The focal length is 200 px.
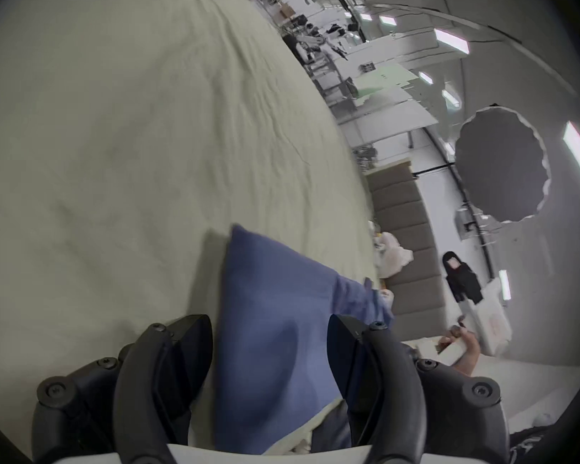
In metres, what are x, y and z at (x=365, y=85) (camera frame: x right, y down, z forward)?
(1.497, -2.751, 3.012)

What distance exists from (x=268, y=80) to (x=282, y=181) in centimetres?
16.5

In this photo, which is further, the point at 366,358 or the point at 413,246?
the point at 413,246

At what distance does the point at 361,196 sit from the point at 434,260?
0.586 meters

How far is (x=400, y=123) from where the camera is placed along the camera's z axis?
2.452 meters

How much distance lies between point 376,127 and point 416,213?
7.476ft

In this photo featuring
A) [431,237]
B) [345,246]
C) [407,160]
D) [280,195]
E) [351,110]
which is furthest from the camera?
[351,110]

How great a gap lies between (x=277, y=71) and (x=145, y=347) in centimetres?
40.1

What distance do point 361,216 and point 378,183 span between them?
741 millimetres

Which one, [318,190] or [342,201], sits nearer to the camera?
[318,190]

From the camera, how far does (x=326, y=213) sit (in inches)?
12.57

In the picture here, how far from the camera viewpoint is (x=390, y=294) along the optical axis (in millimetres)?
866

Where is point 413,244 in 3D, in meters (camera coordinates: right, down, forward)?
(0.710, 0.070, 1.023)

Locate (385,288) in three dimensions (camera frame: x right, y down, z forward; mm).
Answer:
(523, 304, 1002)

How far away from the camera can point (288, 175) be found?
216mm

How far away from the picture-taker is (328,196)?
1.134ft

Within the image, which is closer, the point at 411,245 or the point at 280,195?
the point at 280,195

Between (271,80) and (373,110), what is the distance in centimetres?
364.6

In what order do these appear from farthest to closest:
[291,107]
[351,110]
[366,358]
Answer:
[351,110] → [291,107] → [366,358]

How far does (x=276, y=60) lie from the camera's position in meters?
0.303

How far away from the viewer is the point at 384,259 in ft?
2.911

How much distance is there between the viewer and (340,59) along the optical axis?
3868 mm

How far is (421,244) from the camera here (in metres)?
0.999
